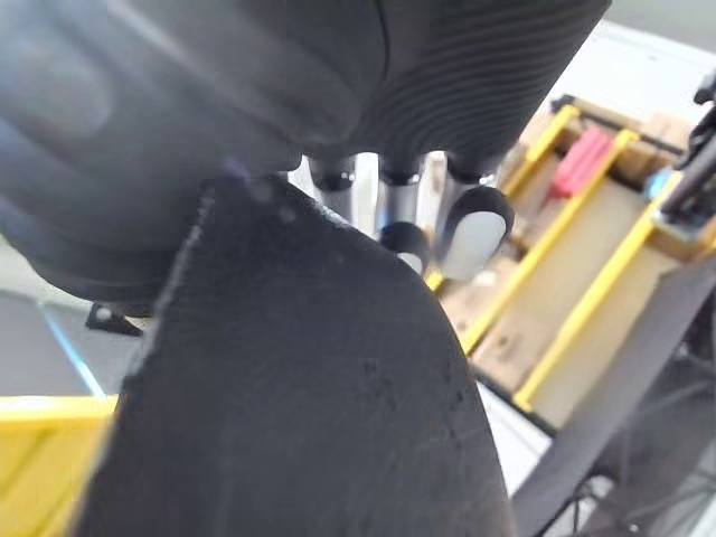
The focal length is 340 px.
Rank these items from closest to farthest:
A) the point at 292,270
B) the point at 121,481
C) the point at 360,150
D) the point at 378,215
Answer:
the point at 121,481 < the point at 292,270 < the point at 360,150 < the point at 378,215

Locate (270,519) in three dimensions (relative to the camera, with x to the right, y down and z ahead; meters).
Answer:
(-0.011, 0.033, 0.048)

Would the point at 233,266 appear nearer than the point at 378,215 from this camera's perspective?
Yes

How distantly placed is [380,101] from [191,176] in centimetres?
3.5

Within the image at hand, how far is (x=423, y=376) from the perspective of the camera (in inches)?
2.65

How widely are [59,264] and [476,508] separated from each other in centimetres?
9.0

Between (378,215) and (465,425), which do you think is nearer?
(465,425)

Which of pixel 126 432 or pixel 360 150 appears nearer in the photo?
pixel 126 432

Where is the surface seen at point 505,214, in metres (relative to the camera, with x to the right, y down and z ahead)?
(0.056, -0.025, 0.122)

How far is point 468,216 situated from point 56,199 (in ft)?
0.319

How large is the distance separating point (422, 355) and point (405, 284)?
0.050 feet

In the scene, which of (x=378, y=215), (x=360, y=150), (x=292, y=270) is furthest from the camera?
(x=378, y=215)

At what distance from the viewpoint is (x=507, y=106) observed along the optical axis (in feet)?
0.216

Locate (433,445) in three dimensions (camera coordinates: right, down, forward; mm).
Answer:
(16, 31, 64)

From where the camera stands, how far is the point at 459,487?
0.213 feet

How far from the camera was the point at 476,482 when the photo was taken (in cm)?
6.8

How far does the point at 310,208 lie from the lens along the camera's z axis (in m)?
0.067

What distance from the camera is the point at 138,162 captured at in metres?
0.047

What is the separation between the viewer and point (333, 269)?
0.064m

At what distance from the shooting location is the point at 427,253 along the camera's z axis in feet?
0.399

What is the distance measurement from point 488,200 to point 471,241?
0.016 metres

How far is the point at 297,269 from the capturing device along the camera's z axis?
0.060 m

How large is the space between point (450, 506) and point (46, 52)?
0.292 ft
